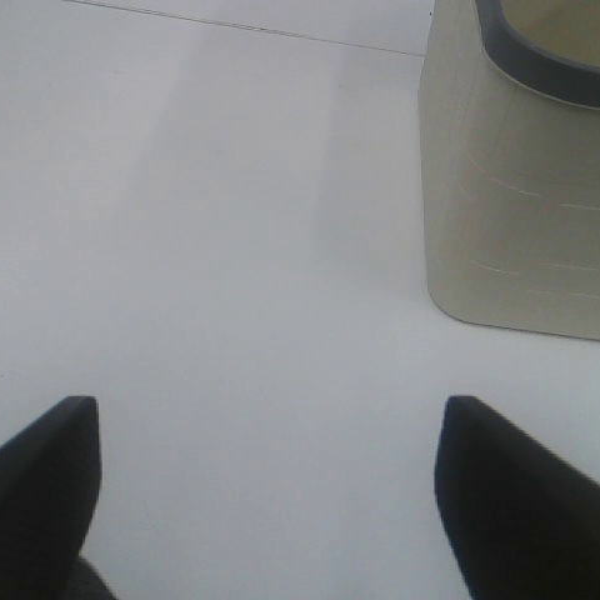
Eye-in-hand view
The lateral move that lines the hand up with the beige basket near (x=545, y=138) is 14.2 cm to the right.
Along where the gripper points, the separation between its tips and the beige basket near (x=545, y=138) is 21.3 cm.
To point right at the beige basket near (x=545, y=138), the image-frame shift for the gripper is up.
